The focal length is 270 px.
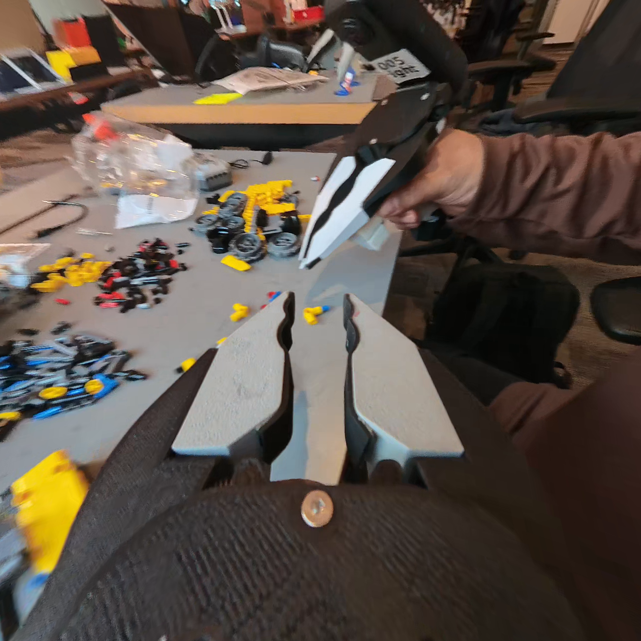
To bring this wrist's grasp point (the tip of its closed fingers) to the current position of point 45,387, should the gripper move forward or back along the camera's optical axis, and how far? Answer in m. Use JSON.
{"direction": "forward", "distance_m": 0.063}

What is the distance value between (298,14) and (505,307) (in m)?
5.063

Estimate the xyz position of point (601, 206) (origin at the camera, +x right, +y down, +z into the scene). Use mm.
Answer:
(237, -96, 227)

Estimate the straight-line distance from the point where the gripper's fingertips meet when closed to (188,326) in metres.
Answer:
0.166

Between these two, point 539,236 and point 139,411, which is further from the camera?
point 539,236

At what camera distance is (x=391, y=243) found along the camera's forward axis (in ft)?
1.053

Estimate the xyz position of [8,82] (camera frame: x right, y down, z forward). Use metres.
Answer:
(-1.518, -1.156, 1.309)

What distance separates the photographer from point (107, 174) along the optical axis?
421mm

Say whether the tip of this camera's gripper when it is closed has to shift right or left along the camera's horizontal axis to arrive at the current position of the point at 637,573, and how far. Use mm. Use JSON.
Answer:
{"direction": "right", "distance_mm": 150}

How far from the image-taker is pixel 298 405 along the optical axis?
0.196 m

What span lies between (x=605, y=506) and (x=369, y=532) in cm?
19.4

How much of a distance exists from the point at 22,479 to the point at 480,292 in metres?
0.759

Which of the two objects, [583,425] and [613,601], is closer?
[613,601]

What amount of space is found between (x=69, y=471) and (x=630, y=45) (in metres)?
1.348

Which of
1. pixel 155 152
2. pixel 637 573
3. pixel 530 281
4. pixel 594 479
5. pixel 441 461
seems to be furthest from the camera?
pixel 530 281

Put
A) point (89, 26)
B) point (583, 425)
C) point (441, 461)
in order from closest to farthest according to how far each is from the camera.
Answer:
point (441, 461) → point (583, 425) → point (89, 26)

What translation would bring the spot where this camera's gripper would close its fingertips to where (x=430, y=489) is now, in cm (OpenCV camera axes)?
(2.3, 5.0, -9.6)

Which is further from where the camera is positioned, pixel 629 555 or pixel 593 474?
pixel 593 474

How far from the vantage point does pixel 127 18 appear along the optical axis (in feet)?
2.196

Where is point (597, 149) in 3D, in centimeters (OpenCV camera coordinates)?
(22.3, -13.8, 21.7)

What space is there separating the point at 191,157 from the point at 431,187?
0.445 m

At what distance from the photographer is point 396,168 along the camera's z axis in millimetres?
194

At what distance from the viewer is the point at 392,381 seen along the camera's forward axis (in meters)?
0.081

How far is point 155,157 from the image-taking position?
419 millimetres

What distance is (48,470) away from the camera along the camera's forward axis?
0.147 meters

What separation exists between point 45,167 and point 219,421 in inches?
164.27

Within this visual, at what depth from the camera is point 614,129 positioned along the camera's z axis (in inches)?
24.69
